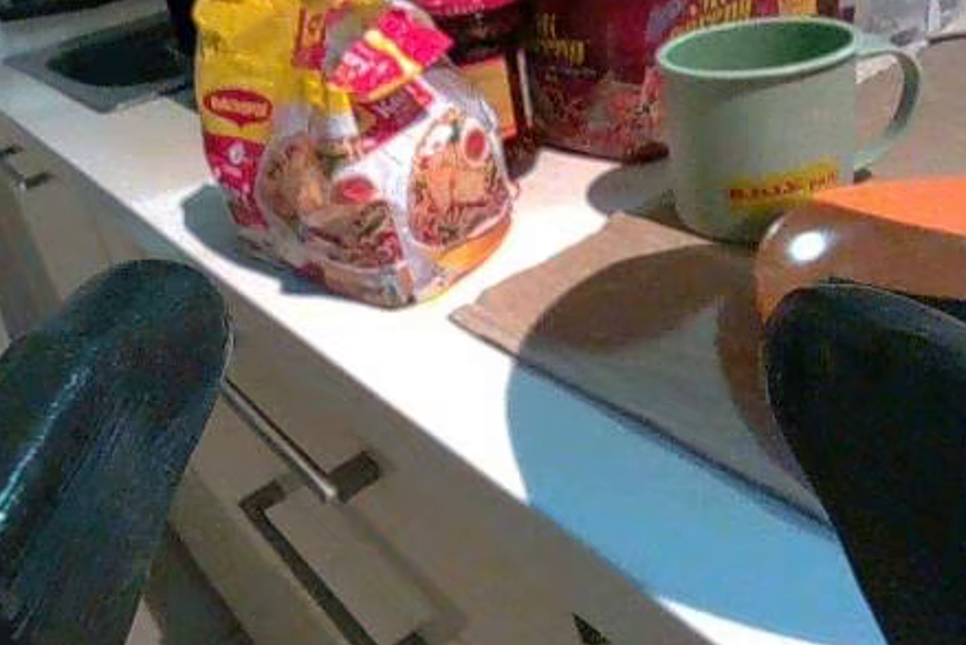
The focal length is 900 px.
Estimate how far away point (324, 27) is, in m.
0.382
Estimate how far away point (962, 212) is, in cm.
36.1
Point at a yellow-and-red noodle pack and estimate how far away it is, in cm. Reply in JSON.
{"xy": [350, 148], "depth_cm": 36.4}
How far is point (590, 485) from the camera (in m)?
0.276
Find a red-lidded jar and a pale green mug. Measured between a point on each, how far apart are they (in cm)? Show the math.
Red-lidded jar: at (476, 49), depth ≈ 47.2 cm
Pale green mug: at (764, 126), depth ≈ 35.9 cm
Offset across the image ≈ 12.1 cm
Depth offset = 47.2 − 35.9 = 11.3 cm
Total distance = √(offset across the image² + depth offset²) = √(12.1² + 11.3²) = 16.6 cm
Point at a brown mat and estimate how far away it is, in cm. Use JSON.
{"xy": [678, 359], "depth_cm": 32.1}
